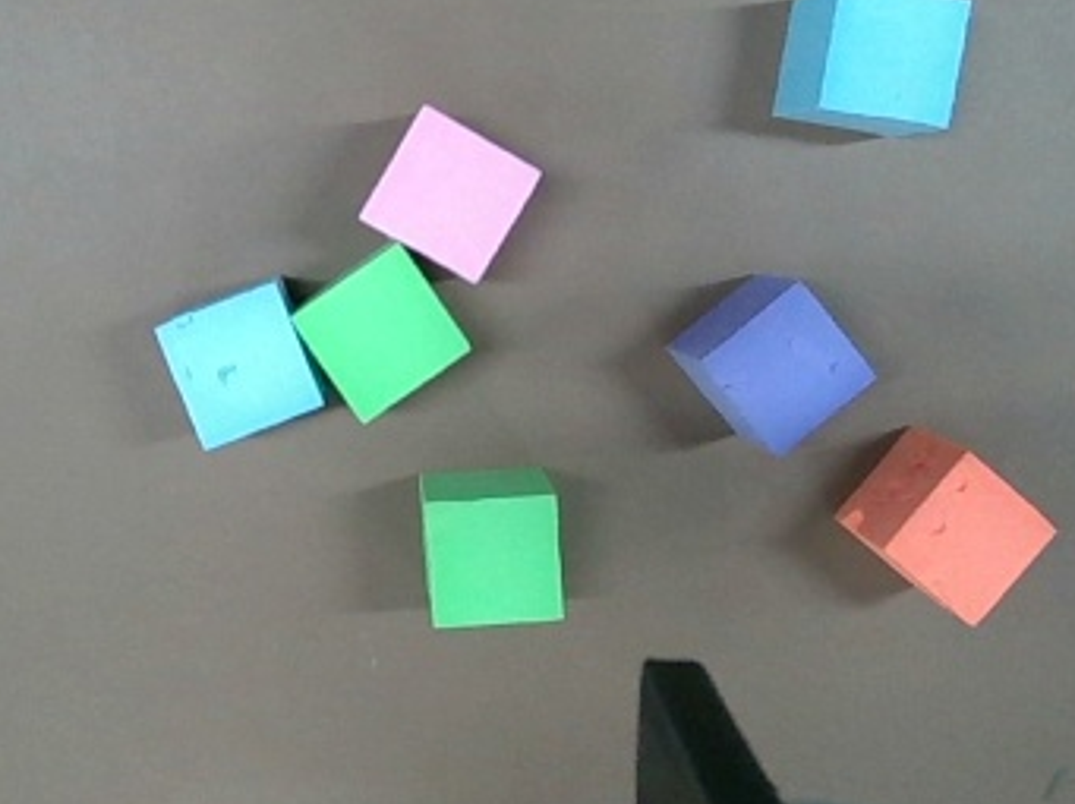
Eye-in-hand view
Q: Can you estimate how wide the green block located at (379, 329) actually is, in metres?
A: Approx. 0.062 m
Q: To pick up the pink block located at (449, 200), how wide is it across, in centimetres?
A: Approx. 6.1 cm
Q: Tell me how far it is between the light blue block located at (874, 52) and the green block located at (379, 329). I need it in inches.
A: Approx. 10.2 in
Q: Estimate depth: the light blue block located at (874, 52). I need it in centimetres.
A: Approx. 55.4 cm
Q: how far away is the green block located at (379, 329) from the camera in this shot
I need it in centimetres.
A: Approx. 55.8 cm
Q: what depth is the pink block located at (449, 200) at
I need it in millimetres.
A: Approx. 554 mm
